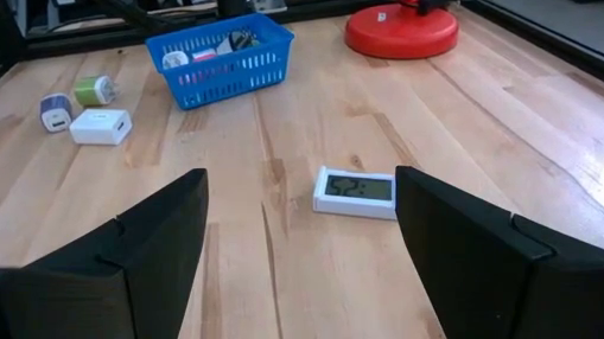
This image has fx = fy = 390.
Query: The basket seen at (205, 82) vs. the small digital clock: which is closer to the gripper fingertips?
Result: The small digital clock.
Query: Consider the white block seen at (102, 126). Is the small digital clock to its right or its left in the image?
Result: Right.
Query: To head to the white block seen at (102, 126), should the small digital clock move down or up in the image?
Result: Up.
